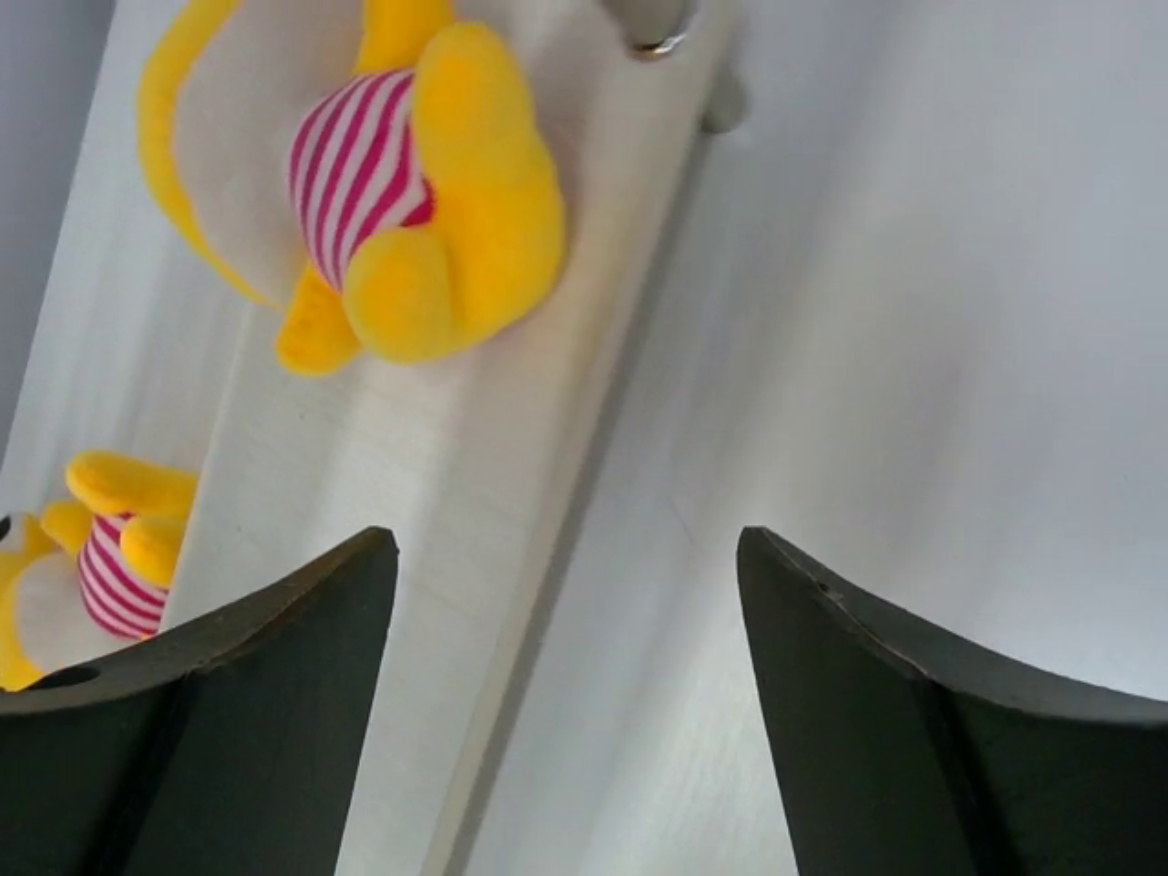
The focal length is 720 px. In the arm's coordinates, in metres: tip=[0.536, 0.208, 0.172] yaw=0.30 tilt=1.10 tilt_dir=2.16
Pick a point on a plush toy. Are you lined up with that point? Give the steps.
Plush toy: at (375, 192)
Spot straight below the gripper: (759, 545)
Offset right in the image: about -0.074 m
Offset up in the image: about 0.102 m
Image right, in the arm's axes = (cos(yaw), sin(yaw)) = (cos(0.30), sin(0.30)) = (0.955, 0.296)
Image up, in the arm's axes = (-sin(yaw), cos(yaw)) = (-0.296, 0.955)
Move = offset right * image right + offset up * image up = -0.074 * (0.955, 0.296) + 0.102 * (-0.296, 0.955) = (-0.101, 0.076) m
Goal = tip + move = (0.536, 0.208) + (-0.101, 0.076) = (0.435, 0.284) m
Length of the move = sqrt((-0.101)^2 + 0.076^2) = 0.126 m
Lined up (within 0.02 m)? 0.126 >= 0.02, so no
